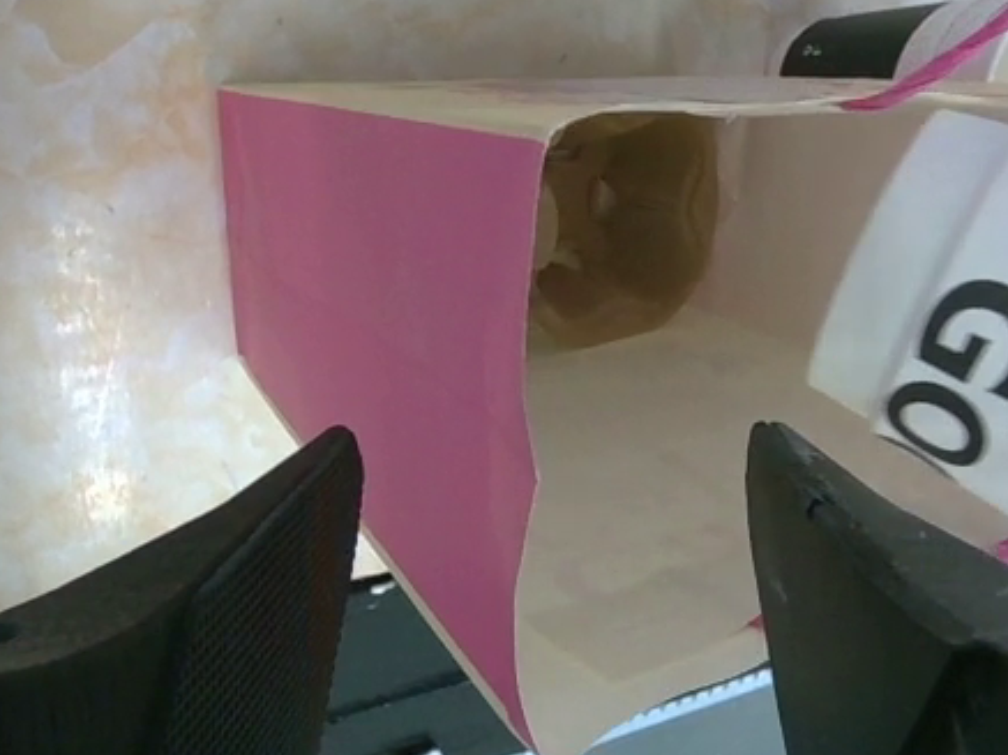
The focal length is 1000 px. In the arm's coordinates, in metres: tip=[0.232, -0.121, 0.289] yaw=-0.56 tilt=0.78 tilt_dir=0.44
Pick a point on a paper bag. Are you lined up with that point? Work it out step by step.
Paper bag: pixel (372, 331)
Where the gripper would land, going straight down: (468, 389)
Gap right in the picture ≈ -0.002 m
Gap up in the picture ≈ -0.001 m
Picture right, in the arm's axes = (cos(yaw), sin(yaw)) = (cos(-0.56), sin(-0.56)) = (0.847, -0.531)
Picture up, in the arm's axes = (-sin(yaw), cos(yaw)) = (0.531, 0.847)
Move = gap right * picture right + gap up * picture up = -0.002 * (0.847, -0.531) + (-0.001) * (0.531, 0.847) = (-0.002, 0.000) m
New position = tip + move = (0.232, -0.121) + (-0.002, 0.000) = (0.230, -0.121) m
Distance to move = sqrt((-0.002)^2 + 0.000^2) = 0.002 m
Lined up (within 0.02 m)? 0.002 < 0.02, so yes
